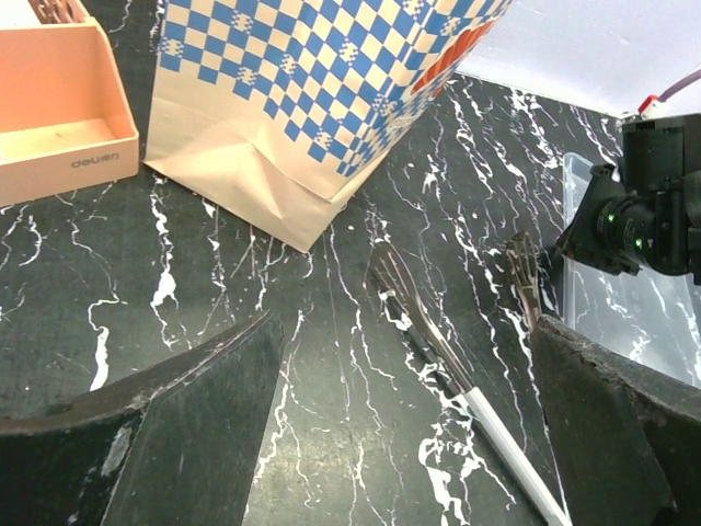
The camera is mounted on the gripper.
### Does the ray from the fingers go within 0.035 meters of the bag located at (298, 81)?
No

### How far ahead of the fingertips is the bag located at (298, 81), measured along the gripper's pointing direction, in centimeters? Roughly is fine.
Approx. 21 centimeters

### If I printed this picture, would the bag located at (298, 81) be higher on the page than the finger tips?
Yes

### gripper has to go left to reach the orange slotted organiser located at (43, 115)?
Yes

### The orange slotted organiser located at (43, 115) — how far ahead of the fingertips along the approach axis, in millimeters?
Approx. 229 millimeters

